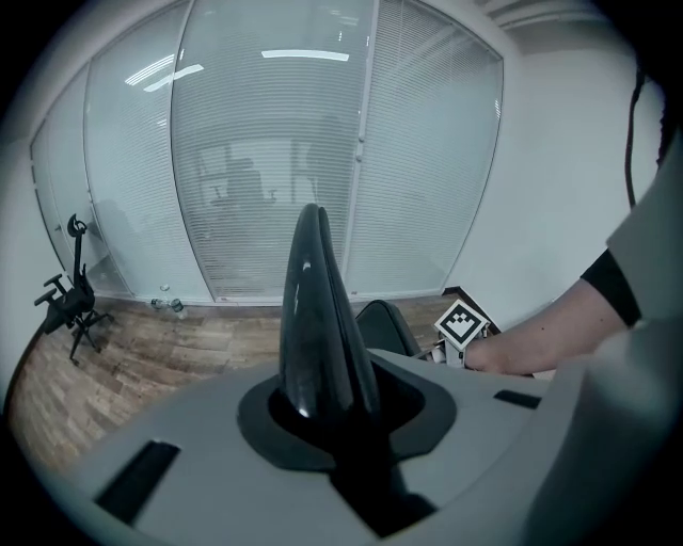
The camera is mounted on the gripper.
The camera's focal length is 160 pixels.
What distance is the spot at (249,215) from the camera at (inches)? No need to be exact.
36

What distance is the spot at (414,183) from the camera at (inches)? No need to be exact.
37

What distance is the spot at (440,223) from the camera at (inches)? No need to be exact.
46

What distance is the spot at (302,143) from the camera at (inches)? No need to be exact.
29

What distance is the spot at (238,319) from the camera at (inches)? No need to be exact.
46

What distance is the spot at (216,175) from the camera at (inches)? No need to be exact.
28

Distance of the spot at (445,249) from the lens (inches)? No need to be exact.
52

